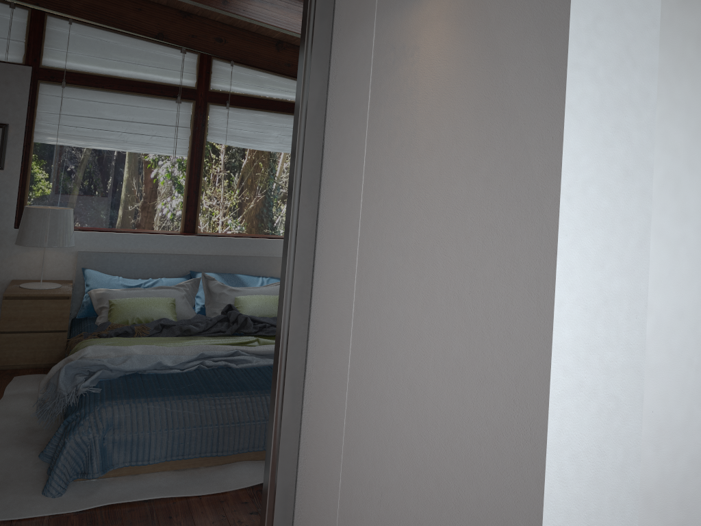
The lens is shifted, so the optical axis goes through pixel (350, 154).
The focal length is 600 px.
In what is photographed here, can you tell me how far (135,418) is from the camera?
9.21ft

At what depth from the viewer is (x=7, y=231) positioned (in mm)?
4648

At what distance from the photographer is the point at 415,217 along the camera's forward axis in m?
1.01

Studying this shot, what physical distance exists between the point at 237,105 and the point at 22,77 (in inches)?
69.5

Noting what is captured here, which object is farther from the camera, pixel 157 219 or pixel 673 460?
pixel 157 219

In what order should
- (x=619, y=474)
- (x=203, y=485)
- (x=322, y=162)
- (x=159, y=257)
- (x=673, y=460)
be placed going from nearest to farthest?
1. (x=619, y=474)
2. (x=322, y=162)
3. (x=673, y=460)
4. (x=203, y=485)
5. (x=159, y=257)

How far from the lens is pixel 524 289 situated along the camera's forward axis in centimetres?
75

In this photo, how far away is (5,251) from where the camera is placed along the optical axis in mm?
4635

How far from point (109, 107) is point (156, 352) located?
2388 mm

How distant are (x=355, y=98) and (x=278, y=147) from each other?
4448 mm

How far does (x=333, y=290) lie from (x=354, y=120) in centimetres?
37

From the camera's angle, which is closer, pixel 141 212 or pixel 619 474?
pixel 619 474

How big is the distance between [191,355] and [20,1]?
3300 mm

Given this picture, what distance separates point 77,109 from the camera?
498 centimetres

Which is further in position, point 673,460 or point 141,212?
point 141,212

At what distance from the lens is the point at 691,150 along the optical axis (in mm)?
1622

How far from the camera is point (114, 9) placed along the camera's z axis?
5171mm

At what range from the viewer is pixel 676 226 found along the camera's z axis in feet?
5.22

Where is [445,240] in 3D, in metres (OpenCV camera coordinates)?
(0.15, 0.13, 0.92)

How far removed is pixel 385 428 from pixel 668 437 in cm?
96

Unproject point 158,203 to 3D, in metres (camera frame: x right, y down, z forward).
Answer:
(-1.69, 0.43, 5.25)

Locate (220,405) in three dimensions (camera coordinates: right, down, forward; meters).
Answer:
(-0.66, 1.26, 3.00)

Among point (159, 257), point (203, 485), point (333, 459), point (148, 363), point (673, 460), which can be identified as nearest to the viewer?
point (333, 459)
